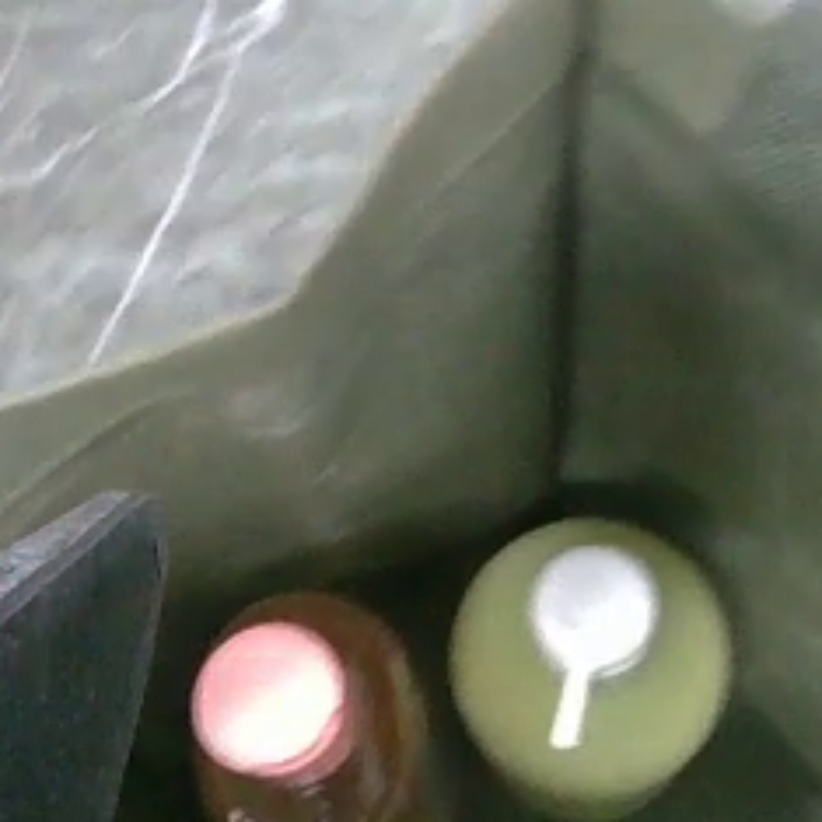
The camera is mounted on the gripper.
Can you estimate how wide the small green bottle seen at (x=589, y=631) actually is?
~7.5 centimeters
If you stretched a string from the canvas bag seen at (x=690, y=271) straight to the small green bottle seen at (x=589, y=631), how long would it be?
~8.8 centimeters
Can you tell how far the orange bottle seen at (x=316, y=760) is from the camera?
~28.6 centimeters
